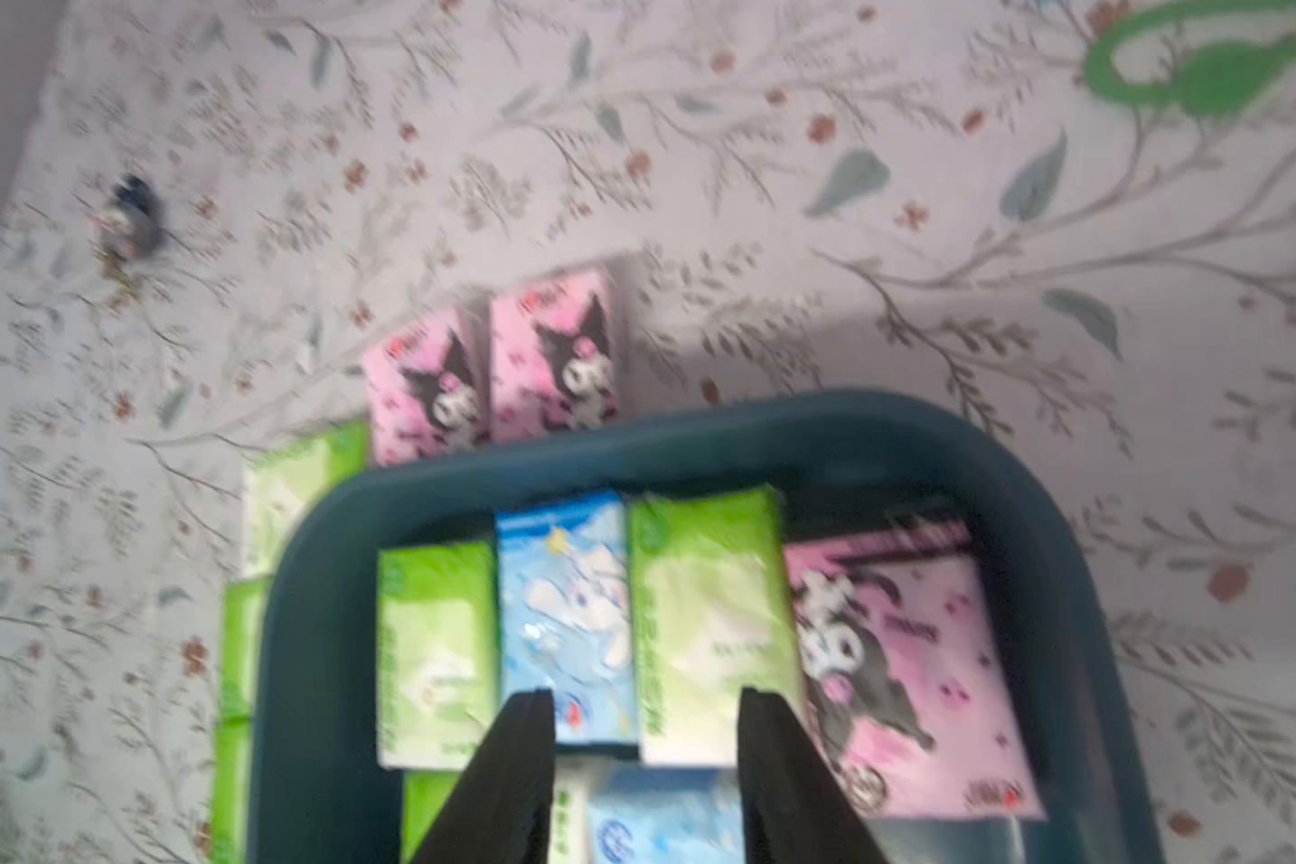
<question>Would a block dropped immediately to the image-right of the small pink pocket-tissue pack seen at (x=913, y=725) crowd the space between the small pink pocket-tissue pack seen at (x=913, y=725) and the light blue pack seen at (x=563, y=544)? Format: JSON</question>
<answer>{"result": "no"}</answer>
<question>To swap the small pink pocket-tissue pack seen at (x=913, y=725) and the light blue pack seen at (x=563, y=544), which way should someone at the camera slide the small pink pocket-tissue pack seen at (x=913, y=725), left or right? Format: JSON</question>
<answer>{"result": "left"}</answer>
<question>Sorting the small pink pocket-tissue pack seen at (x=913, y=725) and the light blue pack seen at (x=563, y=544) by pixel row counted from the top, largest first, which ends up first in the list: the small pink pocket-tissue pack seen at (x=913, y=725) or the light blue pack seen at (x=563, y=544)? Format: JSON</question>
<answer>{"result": "the small pink pocket-tissue pack"}</answer>
